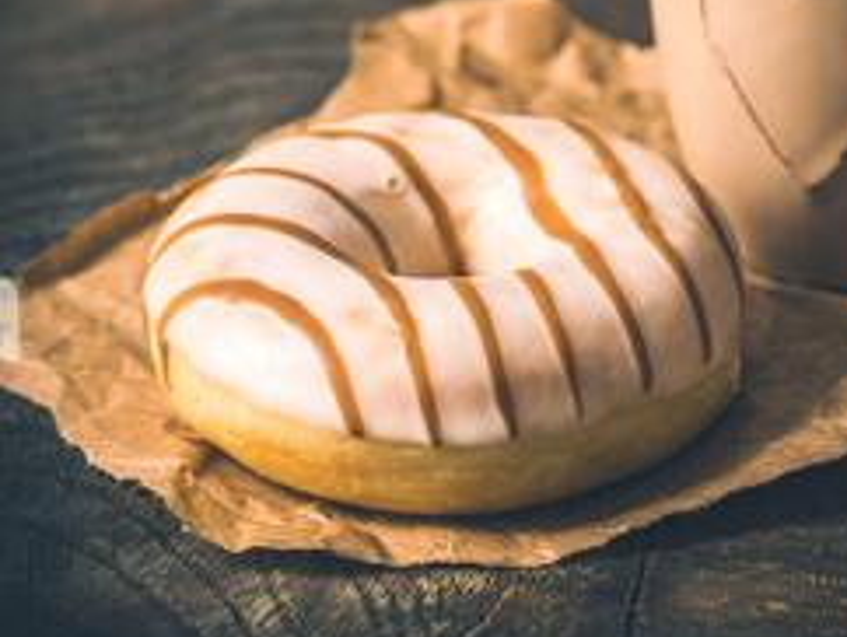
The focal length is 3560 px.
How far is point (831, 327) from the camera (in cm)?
58.8
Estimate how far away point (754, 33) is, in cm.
58.6
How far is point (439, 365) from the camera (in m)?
0.531
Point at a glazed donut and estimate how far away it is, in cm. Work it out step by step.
Pixel: (446, 309)
Opposite edges: (152, 309), (740, 309)
Span in pixels = 740 − 152 = 588 px
Actual span ≈ 9.0 cm
Distance from the camera = focal length × actual span ÷ span in pixels = 3560 × 9.0 ÷ 588 = 54.5 cm
